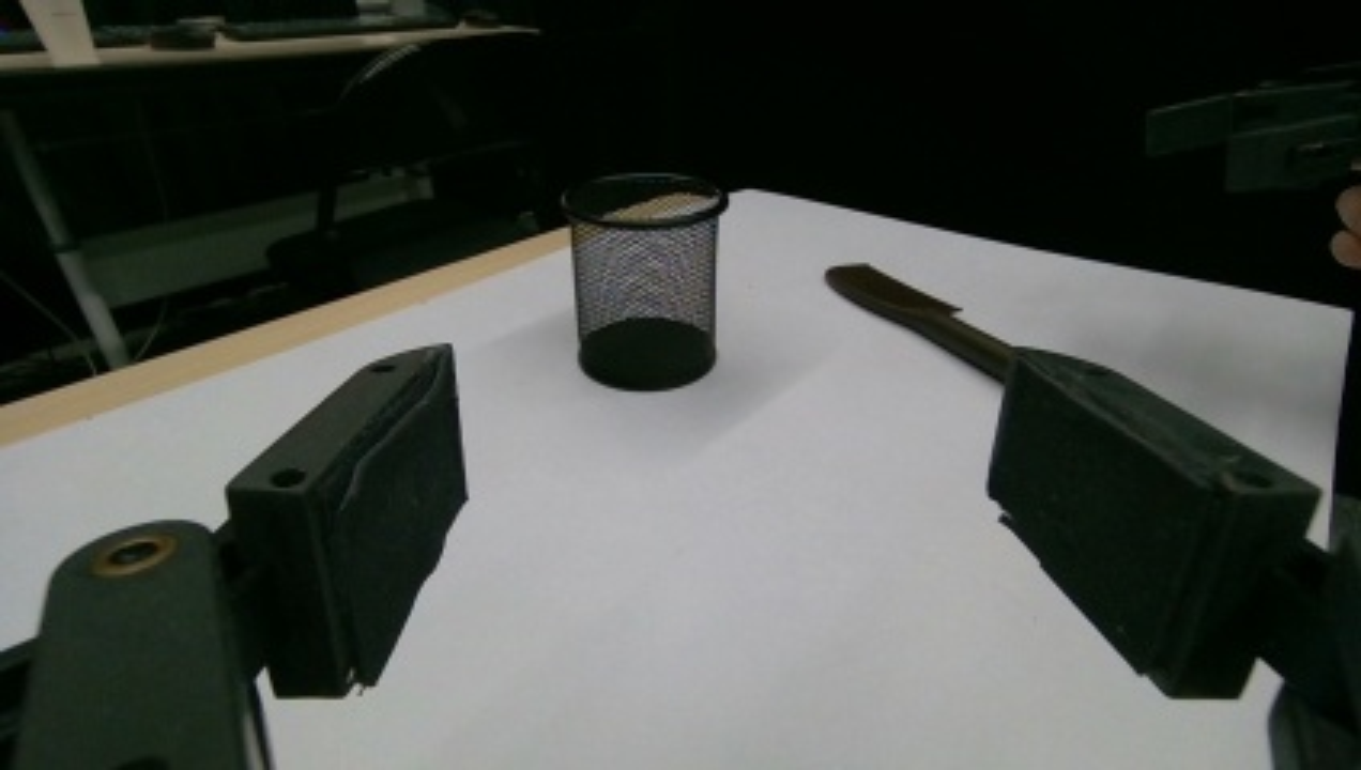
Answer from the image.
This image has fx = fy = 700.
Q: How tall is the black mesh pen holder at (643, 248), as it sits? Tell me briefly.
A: It's 10.0 centimeters tall.
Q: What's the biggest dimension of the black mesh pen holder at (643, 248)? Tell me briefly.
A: It's 12.8 centimeters long.
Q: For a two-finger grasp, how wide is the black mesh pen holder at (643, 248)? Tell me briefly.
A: Best guess: 7.4 centimeters.
